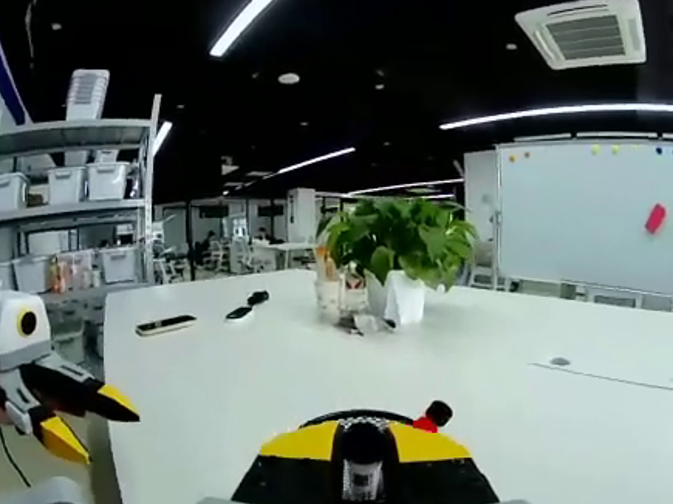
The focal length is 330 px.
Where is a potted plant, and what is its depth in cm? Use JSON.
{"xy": [404, 245], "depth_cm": 67.5}
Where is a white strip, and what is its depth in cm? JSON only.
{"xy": [509, 116], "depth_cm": 352.3}
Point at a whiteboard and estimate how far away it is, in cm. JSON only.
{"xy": [576, 198], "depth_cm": 105.2}
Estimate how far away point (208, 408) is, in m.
0.376
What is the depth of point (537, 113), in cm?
324.9
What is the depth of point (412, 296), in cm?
75.5
